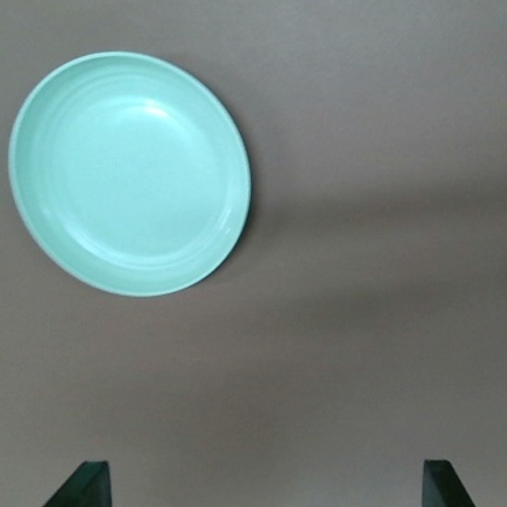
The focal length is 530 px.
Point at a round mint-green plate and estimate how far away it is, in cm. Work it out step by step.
Pixel: (128, 162)
Edges: (130, 53), (130, 295)
Span in pixels = 295 - 53 = 242 px
Physical span ≈ 19.5 cm
Distance from the camera = focal length · physical span / span in pixels = 530 · 19.5 / 242 = 42.7 cm
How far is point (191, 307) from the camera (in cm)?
48.5
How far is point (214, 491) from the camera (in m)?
0.549
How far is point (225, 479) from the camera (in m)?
0.543
